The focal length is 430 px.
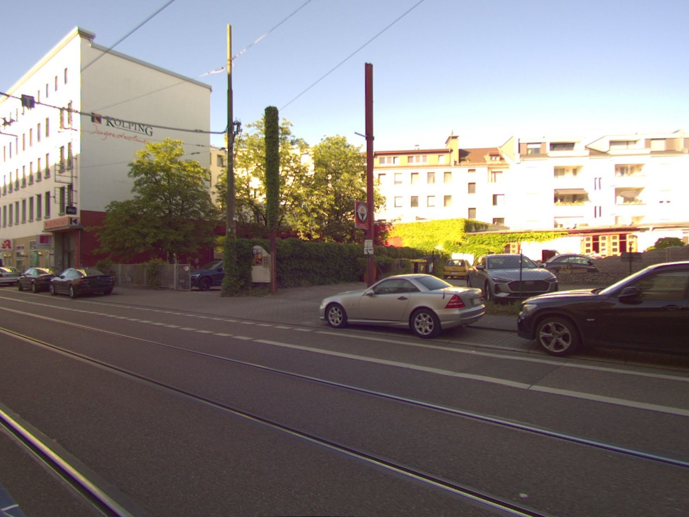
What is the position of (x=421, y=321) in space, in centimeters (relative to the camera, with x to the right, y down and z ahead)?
(160, 129, 916)

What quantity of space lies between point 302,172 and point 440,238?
13.8 meters

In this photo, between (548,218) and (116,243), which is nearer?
(116,243)

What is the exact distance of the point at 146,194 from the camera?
27.7m

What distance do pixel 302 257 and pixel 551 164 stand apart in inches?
1759

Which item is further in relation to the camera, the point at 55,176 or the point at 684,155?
the point at 684,155

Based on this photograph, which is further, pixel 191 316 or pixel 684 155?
pixel 684 155

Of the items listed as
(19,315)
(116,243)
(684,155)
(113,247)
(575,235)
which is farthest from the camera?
(684,155)

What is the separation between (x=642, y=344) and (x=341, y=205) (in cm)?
3874

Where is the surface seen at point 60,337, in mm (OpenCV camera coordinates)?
(-6094, 1639, 8815)

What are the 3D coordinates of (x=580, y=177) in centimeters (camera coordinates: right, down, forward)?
(2861, -954, 5438)

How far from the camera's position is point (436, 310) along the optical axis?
893 centimetres

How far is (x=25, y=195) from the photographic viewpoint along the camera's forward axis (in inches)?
1461

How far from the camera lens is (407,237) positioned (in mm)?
41938

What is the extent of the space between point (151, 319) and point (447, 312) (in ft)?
27.7

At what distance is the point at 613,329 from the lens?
700 cm

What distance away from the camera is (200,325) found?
11.0m

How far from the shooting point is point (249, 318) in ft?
41.9

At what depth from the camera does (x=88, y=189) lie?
3005 centimetres

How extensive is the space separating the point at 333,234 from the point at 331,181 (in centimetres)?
749

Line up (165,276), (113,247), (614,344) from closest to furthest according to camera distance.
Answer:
1. (614,344)
2. (165,276)
3. (113,247)

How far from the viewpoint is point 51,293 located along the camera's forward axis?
72.4ft

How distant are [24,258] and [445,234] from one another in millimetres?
38005
